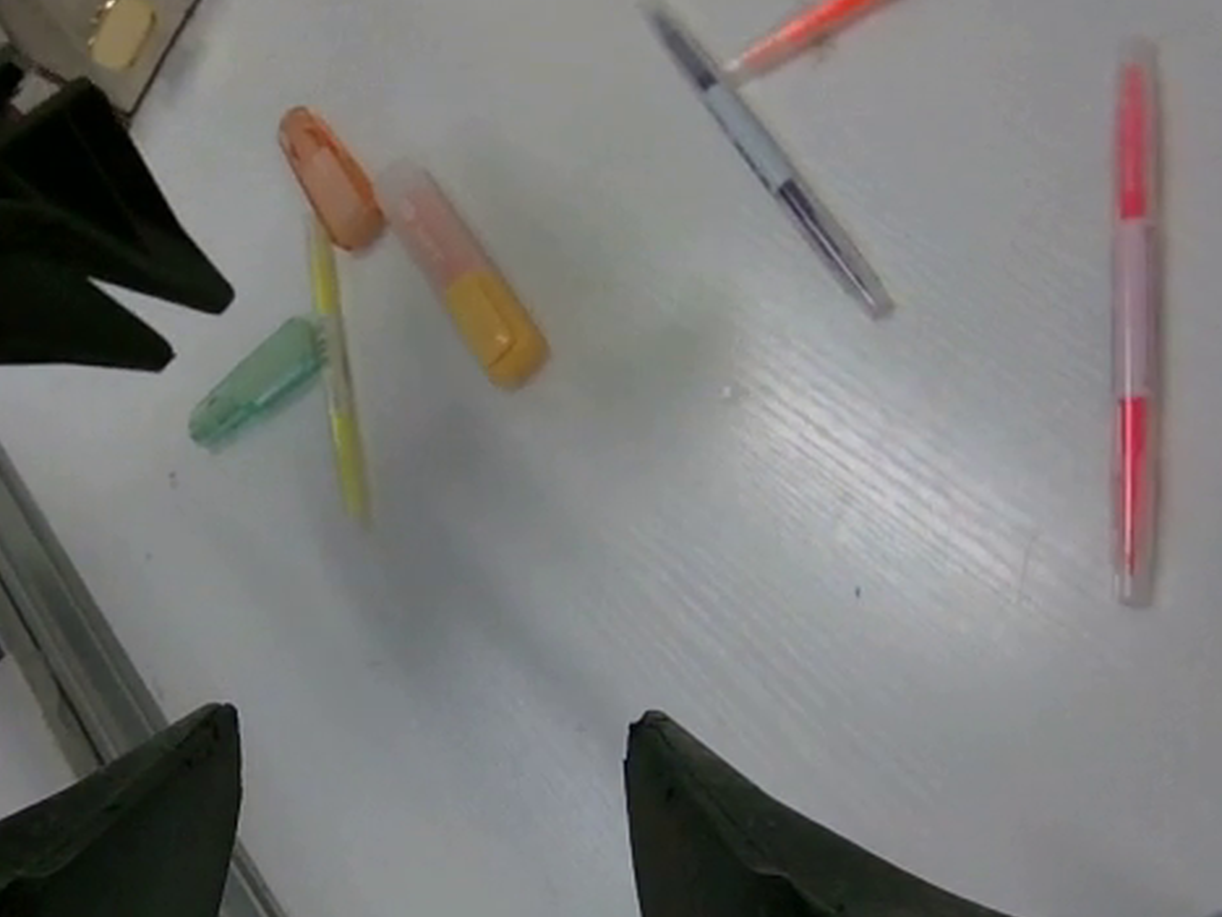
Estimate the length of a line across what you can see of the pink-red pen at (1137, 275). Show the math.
Real size ≈ 15.4 cm
Endpoints: (1137, 48), (1137, 604)
Apparent size = 604 - 48 = 556 px
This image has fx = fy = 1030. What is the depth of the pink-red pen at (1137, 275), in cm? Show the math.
Distance from the camera = focal length × real size / apparent size = 1030 × 15.4 / 556 = 28.5 cm
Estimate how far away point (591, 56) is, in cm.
38.6
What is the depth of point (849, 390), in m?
0.316
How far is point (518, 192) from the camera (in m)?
0.400
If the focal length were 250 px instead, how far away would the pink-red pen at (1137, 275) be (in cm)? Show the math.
Distance from the camera = focal length × real size / apparent size = 250 × 15.4 / 556 = 6.9 cm
